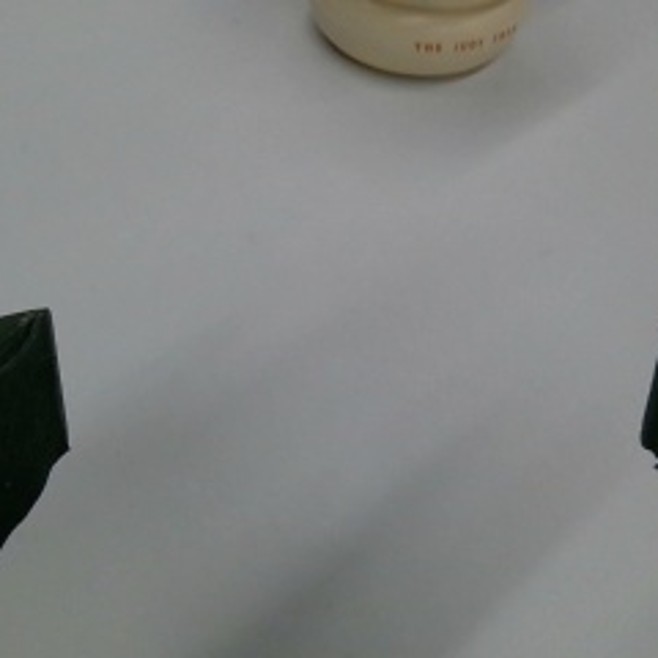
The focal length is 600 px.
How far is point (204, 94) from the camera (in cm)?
26.1
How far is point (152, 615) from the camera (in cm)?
15.3
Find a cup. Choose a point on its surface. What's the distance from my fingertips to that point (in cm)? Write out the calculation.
Where the fingertips would meet: at (365, 339), depth ≈ 11.2 cm
Cup: at (420, 34), depth ≈ 25.2 cm
Ahead = object depth - fingertip depth = 25.2 - 11.2 = 14.0 cm
Right of the fingertips ≈ 3.6 cm
Down from the fingertips ≈ -12.7 cm
Total distance = √(ahead² + right² + down²) = √(14.0² + 3.6² + (-12.7)²) = 19.2 cm
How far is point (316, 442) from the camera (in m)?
0.18
